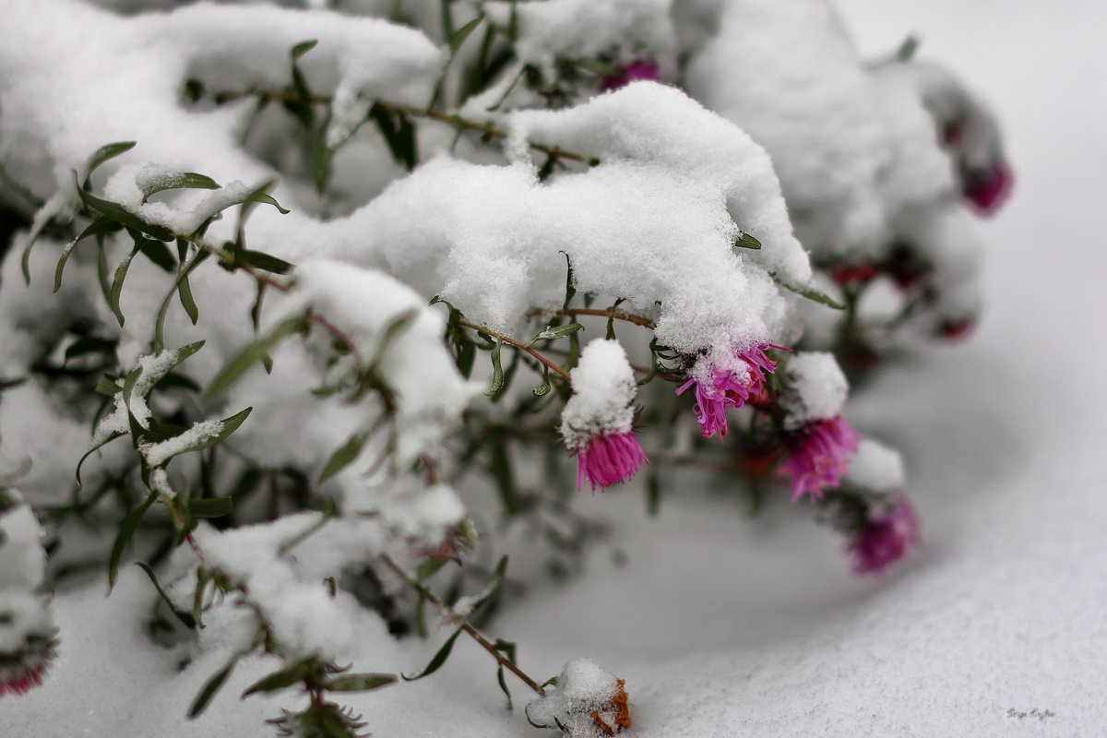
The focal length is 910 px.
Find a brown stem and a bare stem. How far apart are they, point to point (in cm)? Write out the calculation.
Brown stem: at (460, 623), depth: about 35.1 cm
Bare stem: at (404, 110), depth: about 41.3 cm
Difference in the image plane: about 21.8 cm
Depth difference = 41.3 - 35.1 = 6.2 cm
Straight-line distance = sqrt(difference in the image plane^2 + depth difference^2) = sqrt(21.8^2 + 6.2^2) = 22.7 cm
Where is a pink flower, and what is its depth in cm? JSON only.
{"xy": [729, 388], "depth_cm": 31.5}
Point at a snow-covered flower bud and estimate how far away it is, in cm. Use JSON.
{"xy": [602, 416], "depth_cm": 29.8}
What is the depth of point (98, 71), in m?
0.396
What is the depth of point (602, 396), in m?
0.296
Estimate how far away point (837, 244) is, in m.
0.488
